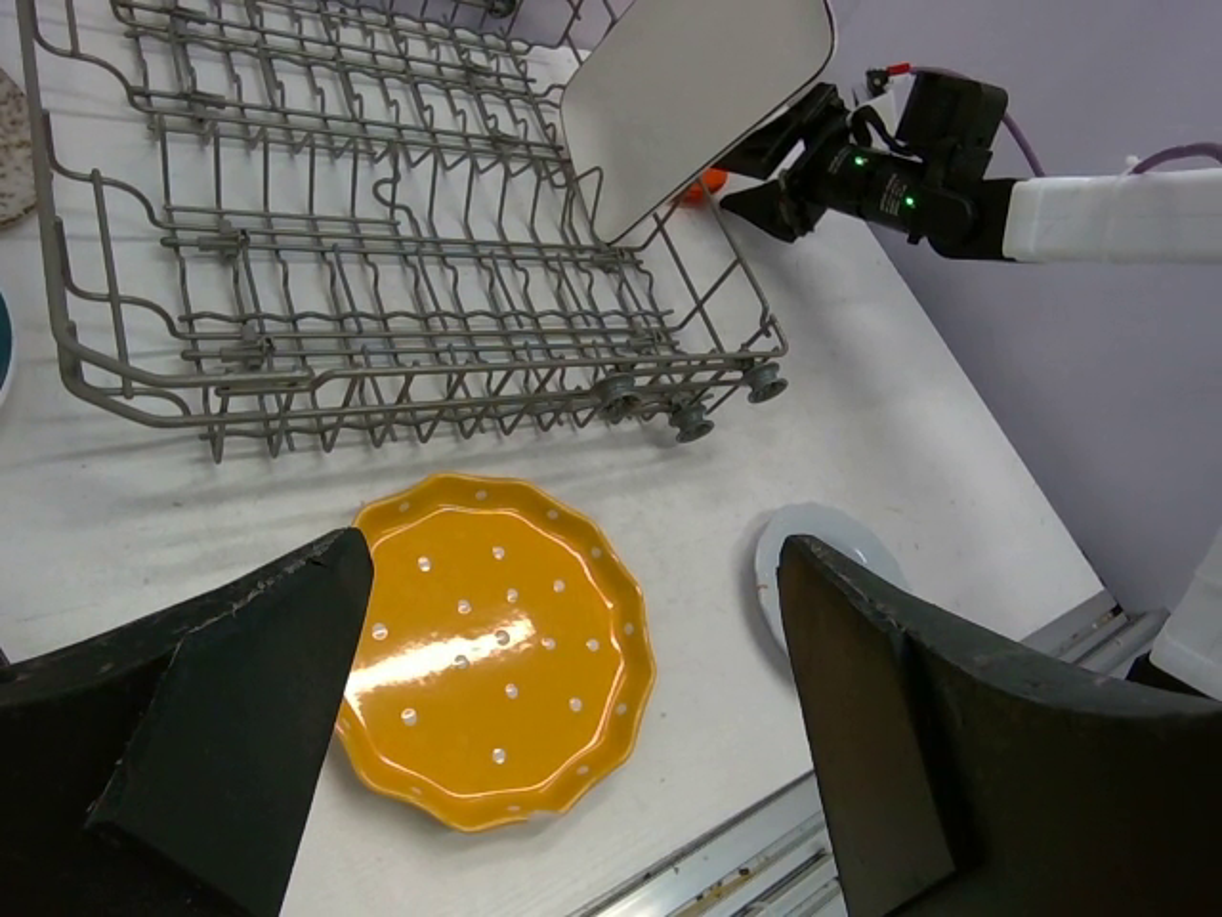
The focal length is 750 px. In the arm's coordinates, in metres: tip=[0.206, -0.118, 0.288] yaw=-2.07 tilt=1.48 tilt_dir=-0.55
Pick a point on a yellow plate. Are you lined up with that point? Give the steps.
Yellow plate: pixel (503, 679)
Going straight down, the gripper lands at: (326, 784)
Gap right in the picture ≈ 0.081 m
Gap up in the picture ≈ 0.062 m
Picture right, in the arm's axes = (cos(yaw), sin(yaw)) = (cos(-2.07), sin(-2.07)) = (-0.479, -0.878)
Picture up, in the arm's axes = (-sin(yaw), cos(yaw)) = (0.878, -0.479)
Move = gap right · picture right + gap up · picture up = 0.081 · (-0.479, -0.878) + 0.062 · (0.878, -0.479) = (0.016, -0.101) m
New position = tip + move = (0.206, -0.118) + (0.016, -0.101) = (0.222, -0.219) m
Distance to move = √(0.016² + (-0.101)²) = 0.102 m
Lined up (within 0.02 m)? 0.102 ≥ 0.02, so no
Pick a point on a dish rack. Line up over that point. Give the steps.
Dish rack: pixel (340, 239)
Going straight down, the gripper lands at: (326, 784)
Gap right in the picture ≈ -0.061 m
Gap up in the picture ≈ 0.342 m
Picture right, in the arm's axes = (cos(yaw), sin(yaw)) = (cos(-2.07), sin(-2.07)) = (-0.479, -0.878)
Picture up, in the arm's axes = (-sin(yaw), cos(yaw)) = (0.878, -0.479)
Move = gap right · picture right + gap up · picture up = -0.061 · (-0.479, -0.878) + 0.342 · (0.878, -0.479) = (0.329, -0.110) m
New position = tip + move = (0.206, -0.118) + (0.329, -0.110) = (0.535, -0.228) m
Distance to move = √(0.329² + (-0.110)²) = 0.347 m
Lined up before the move (within 0.02 m)? 0.347 ≥ 0.02, so no
